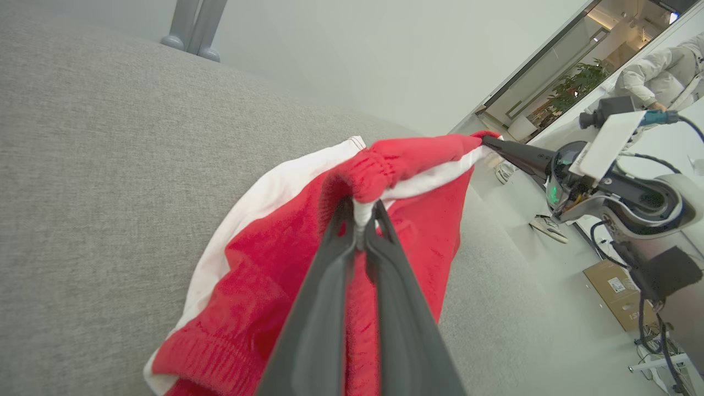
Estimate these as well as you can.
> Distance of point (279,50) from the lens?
61.4 cm
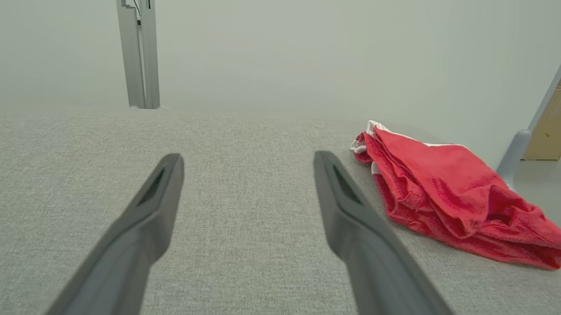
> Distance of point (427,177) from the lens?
30.4 cm
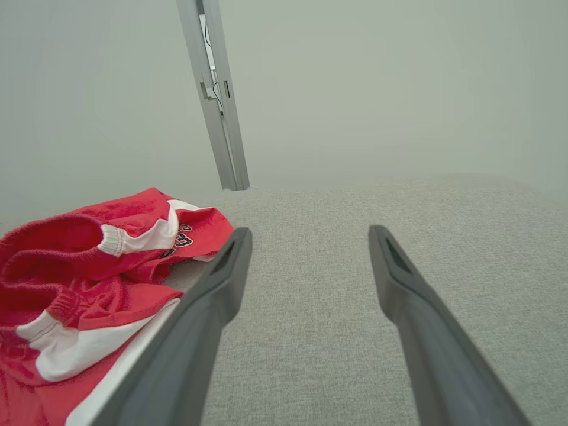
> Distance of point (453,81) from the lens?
63.8 cm
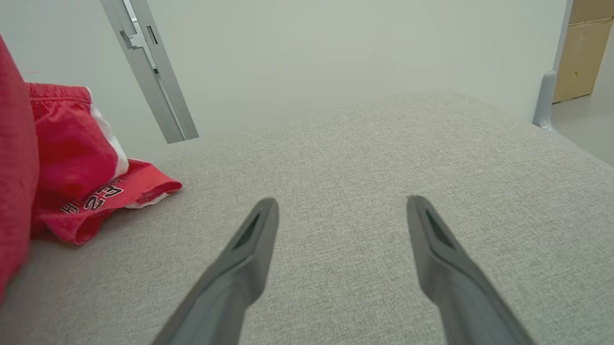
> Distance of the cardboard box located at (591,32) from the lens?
113.5 cm
